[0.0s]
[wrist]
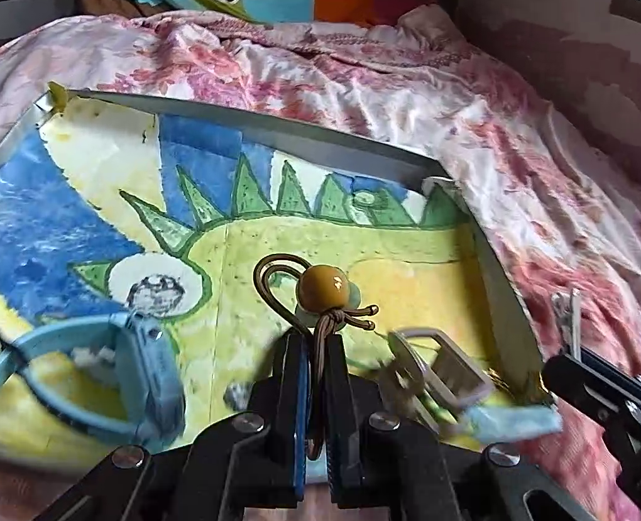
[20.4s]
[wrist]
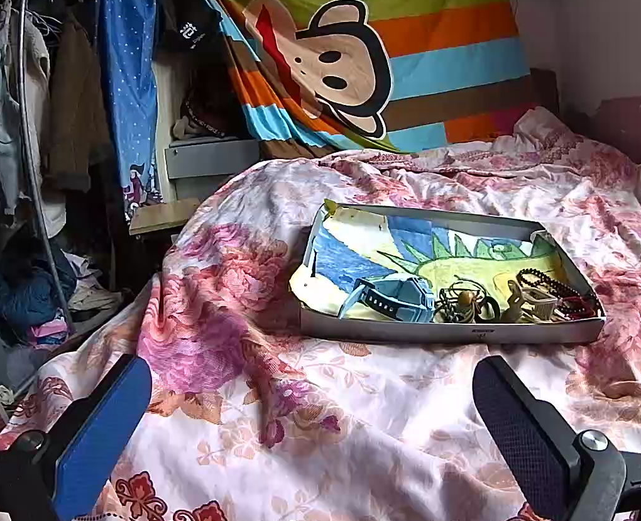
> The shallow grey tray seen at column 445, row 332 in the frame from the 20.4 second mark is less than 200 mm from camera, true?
No
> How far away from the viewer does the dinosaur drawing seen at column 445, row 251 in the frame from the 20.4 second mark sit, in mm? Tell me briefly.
Its depth is about 527 mm.
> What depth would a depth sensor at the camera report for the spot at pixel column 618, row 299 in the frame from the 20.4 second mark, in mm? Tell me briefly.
Maybe 396 mm.
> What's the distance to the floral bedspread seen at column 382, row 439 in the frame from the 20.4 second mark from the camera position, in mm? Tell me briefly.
About 236 mm from the camera.
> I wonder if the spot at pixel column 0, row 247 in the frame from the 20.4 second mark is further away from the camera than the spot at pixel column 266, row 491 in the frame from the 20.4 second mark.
Yes
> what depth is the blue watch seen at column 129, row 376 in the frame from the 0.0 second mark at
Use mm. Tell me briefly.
Estimated at 133 mm.
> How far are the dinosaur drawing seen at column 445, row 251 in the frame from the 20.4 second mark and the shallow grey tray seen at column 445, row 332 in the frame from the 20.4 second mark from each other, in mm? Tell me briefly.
It's about 193 mm.
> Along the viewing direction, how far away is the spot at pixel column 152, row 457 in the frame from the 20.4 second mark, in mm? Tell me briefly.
Depth: 223 mm.
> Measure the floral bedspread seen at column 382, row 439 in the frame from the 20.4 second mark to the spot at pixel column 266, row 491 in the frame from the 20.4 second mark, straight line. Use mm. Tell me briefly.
Roughly 83 mm in a straight line.
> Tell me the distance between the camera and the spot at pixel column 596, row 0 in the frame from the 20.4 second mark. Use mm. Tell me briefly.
About 1158 mm.
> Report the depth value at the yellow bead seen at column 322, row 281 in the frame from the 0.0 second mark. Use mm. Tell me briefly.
I'd say 126 mm.
